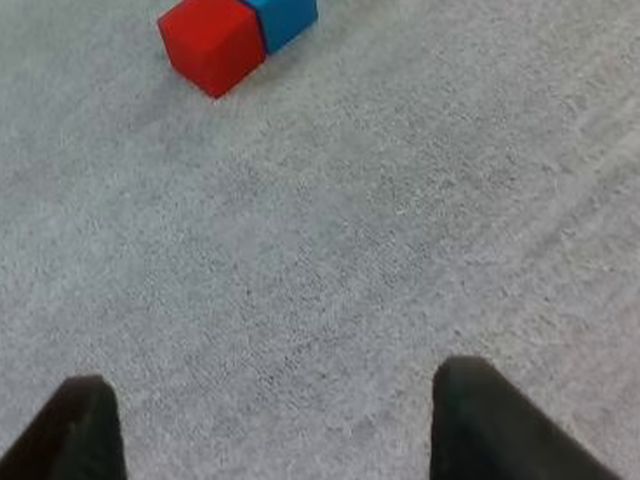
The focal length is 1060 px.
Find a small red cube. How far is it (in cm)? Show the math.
Location: (209, 33)
Edges: (183, 1), (244, 77)
Size in pixels = √((244 - 183)² + (77 - 1)²) = 97 px
True size ≈ 5.2 cm
Depth = focal length × true size / size in pixels = 1060 × 5.2 / 97 = 56.8 cm
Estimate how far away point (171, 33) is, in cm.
55.3
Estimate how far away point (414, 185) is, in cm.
51.1
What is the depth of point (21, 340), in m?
0.50
